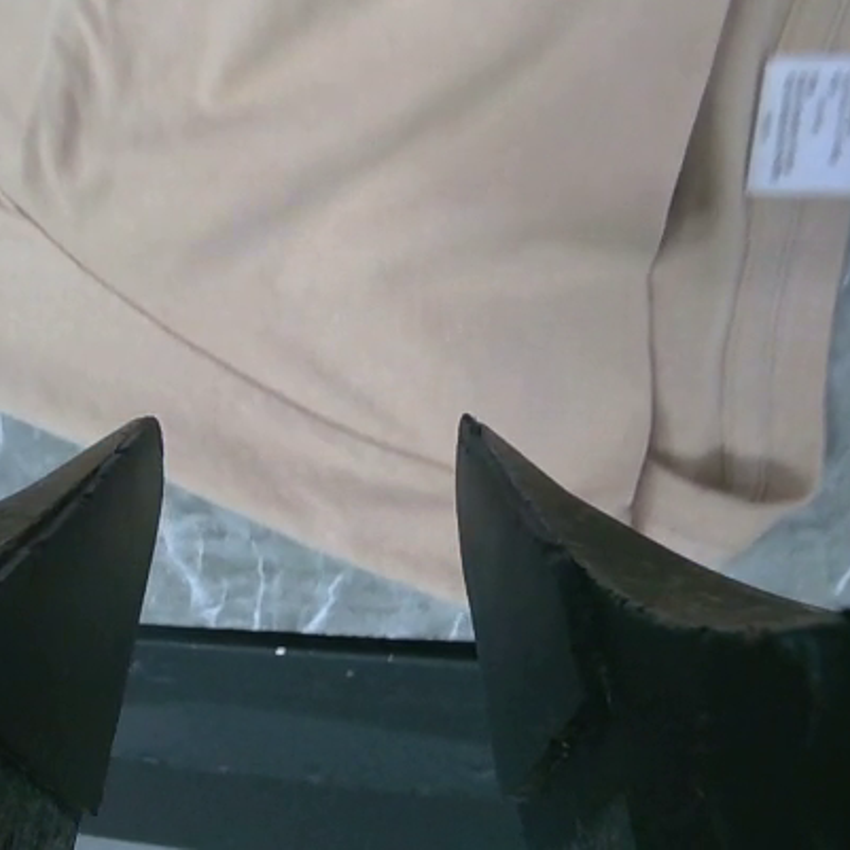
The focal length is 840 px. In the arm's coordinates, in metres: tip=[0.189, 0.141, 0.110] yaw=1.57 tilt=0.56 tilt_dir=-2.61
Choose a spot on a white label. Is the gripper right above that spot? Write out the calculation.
White label: pixel (829, 119)
Where the gripper would land: (430, 270)
Error right in the image ≈ 0.094 m
Error up in the image ≈ 0.046 m
Image right, in the arm's axes = (cos(yaw), sin(yaw)) = (cos(1.57), sin(1.57)) = (0.001, 1.000)
Image up, in the arm's axes = (-sin(yaw), cos(yaw)) = (-1.000, 0.001)
Move = error right × image right + error up × image up = 0.094 × (0.001, 1.000) + 0.046 × (-1.000, 0.001) = (-0.046, 0.094) m
Target = tip + move = (0.189, 0.141) + (-0.046, 0.094) = (0.143, 0.235) m
Distance to move = √((-0.046)² + 0.094²) = 0.105 m
Lined up (within 0.02 m)? 0.105 ≥ 0.02, so no
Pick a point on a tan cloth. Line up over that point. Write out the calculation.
Tan cloth: pixel (282, 145)
Where the gripper would land: (430, 270)
Error right in the image ≈ -0.043 m
Error up in the image ≈ 0.034 m
Image right, in the arm's axes = (cos(yaw), sin(yaw)) = (cos(1.57), sin(1.57)) = (0.001, 1.000)
Image up, in the arm's axes = (-sin(yaw), cos(yaw)) = (-1.000, 0.001)
Move = error right × image right + error up × image up = -0.043 × (0.001, 1.000) + 0.034 × (-1.000, 0.001) = (-0.034, -0.043) m
Target = tip + move = (0.189, 0.141) + (-0.034, -0.043) = (0.155, 0.098) m
Distance to move = √((-0.034)² + (-0.043)²) = 0.055 m
Lined up before the move (within 0.02 m)? 0.055 ≥ 0.02, so no
